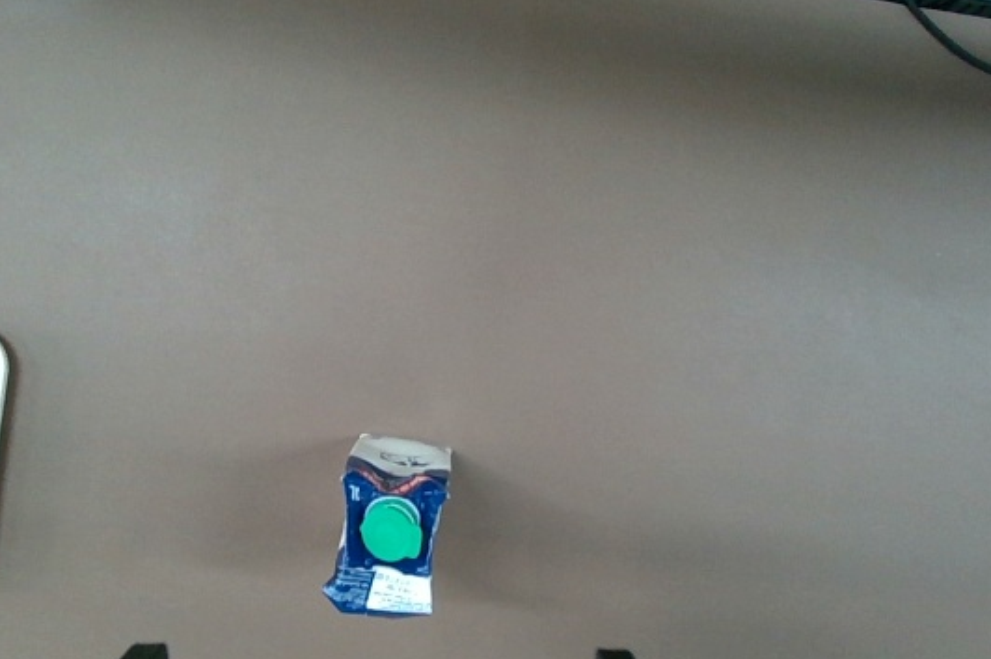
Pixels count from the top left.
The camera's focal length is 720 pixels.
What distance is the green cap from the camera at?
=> 40.3 cm
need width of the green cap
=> 3.1 cm
